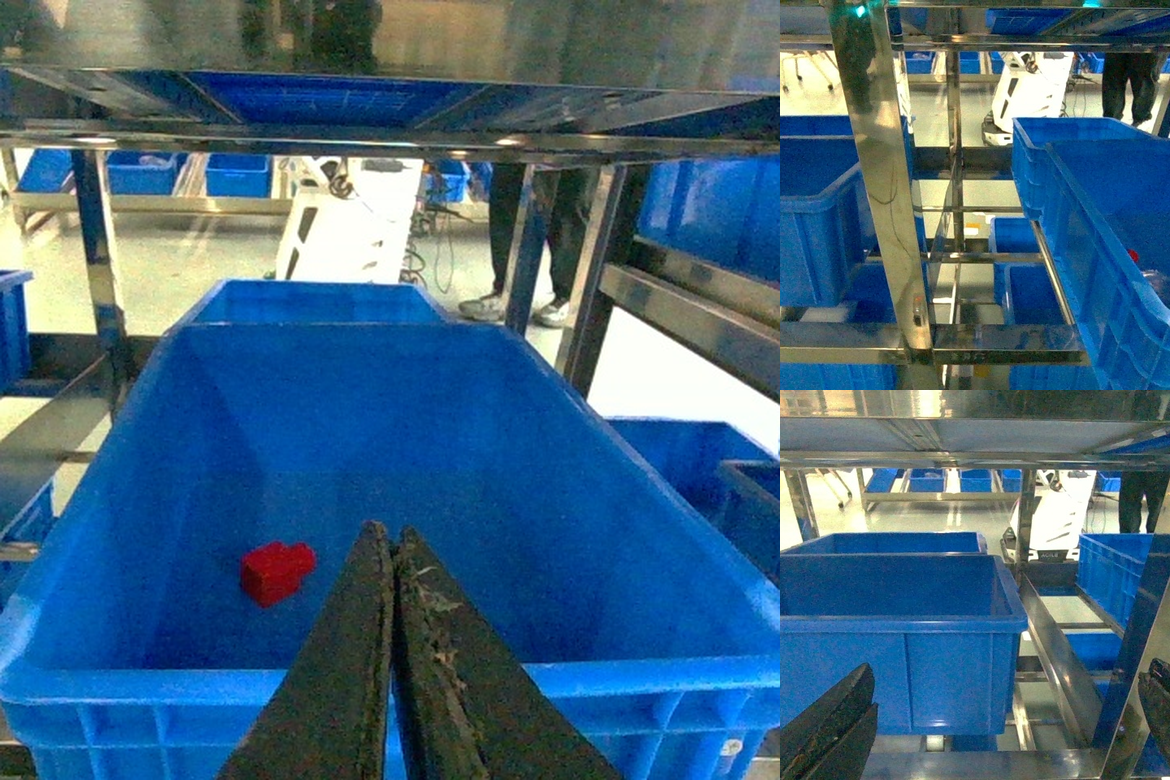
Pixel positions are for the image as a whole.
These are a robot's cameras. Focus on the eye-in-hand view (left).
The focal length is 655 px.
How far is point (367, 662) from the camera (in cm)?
7.2
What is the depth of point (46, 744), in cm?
23.5
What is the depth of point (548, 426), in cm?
50.7
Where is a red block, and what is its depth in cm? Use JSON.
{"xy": [275, 572], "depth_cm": 49.8}
